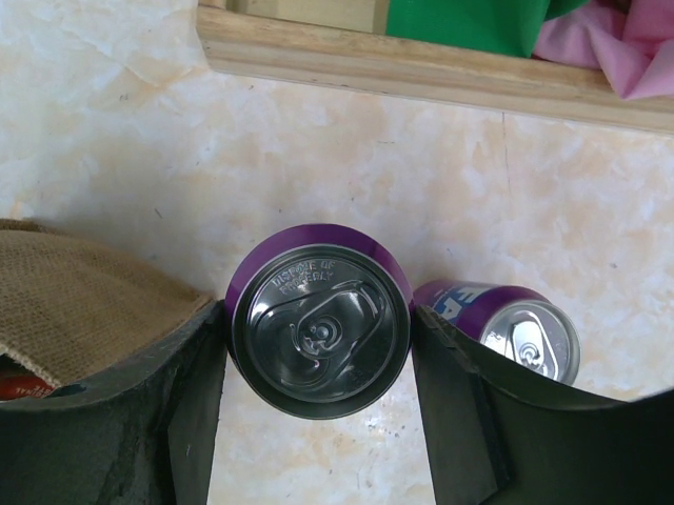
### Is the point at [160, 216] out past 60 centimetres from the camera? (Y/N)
N

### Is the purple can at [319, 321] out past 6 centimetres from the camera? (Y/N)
Y

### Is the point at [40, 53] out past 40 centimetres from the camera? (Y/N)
N

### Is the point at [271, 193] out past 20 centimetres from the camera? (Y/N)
Y

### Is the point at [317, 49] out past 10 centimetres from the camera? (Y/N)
Y

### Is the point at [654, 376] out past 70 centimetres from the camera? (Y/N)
N

